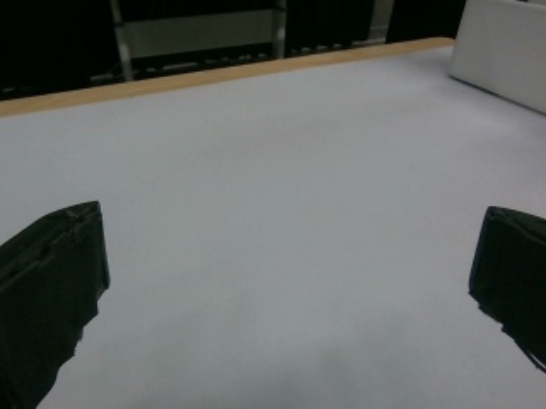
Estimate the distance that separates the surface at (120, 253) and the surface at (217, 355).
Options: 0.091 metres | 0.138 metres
0.091 metres
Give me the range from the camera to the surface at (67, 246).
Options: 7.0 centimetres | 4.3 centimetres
7.0 centimetres
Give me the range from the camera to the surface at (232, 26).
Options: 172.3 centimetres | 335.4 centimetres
172.3 centimetres
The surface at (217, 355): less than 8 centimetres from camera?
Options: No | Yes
No
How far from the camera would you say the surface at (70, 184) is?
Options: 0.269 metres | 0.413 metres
0.269 metres
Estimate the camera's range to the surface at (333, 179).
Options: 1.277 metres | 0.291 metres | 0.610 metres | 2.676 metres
0.291 metres
